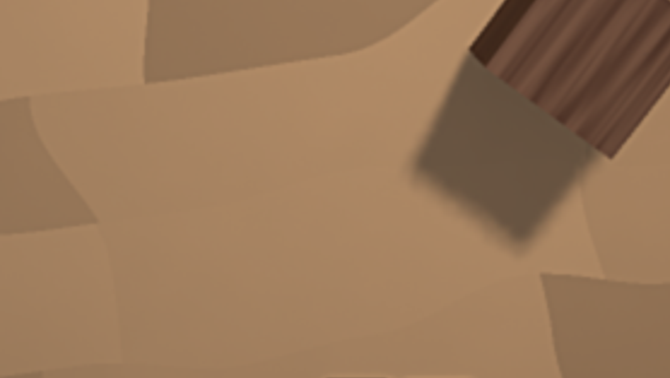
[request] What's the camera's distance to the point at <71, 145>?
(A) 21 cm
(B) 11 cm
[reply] (A) 21 cm
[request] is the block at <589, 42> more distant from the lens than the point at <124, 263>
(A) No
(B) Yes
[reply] (A) No
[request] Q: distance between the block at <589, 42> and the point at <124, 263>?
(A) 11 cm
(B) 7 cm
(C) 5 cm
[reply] (A) 11 cm
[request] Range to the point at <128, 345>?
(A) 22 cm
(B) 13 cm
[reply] (A) 22 cm
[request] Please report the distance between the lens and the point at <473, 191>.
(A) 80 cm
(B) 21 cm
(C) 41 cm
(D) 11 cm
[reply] (B) 21 cm
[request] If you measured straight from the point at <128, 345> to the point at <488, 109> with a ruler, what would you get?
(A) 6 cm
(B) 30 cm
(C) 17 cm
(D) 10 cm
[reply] (D) 10 cm
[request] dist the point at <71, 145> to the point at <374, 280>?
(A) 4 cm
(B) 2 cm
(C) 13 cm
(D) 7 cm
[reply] (D) 7 cm
